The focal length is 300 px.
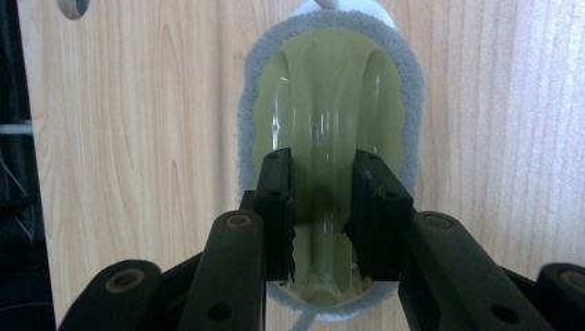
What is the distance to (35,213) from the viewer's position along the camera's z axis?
163.0 centimetres

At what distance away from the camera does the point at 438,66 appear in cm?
14.8

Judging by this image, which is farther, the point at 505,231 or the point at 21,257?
the point at 21,257

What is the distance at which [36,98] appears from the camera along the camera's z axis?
11.74 inches

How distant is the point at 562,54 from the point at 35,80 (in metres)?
0.41

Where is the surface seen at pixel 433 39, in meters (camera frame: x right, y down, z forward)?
(0.070, -0.062, 0.147)

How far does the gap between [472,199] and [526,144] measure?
0.03 metres

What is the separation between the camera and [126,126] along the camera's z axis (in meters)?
0.25

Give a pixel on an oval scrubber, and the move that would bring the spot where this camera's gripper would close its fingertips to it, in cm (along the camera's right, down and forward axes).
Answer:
(331, 104), offset (0.3, -2.7, -1.7)

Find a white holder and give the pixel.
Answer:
(382, 15)

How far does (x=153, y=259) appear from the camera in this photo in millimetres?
255

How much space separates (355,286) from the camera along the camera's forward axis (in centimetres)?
10.1

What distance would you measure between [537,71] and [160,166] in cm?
24.2

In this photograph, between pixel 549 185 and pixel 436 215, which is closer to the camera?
pixel 436 215

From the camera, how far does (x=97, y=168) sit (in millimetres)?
271

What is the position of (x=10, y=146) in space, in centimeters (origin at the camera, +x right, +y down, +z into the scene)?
(-157.2, -10.6, 165.6)

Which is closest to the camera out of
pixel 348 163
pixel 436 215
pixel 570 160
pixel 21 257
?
pixel 436 215

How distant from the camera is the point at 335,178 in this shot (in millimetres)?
97

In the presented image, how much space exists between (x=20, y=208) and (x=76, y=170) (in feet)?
6.17
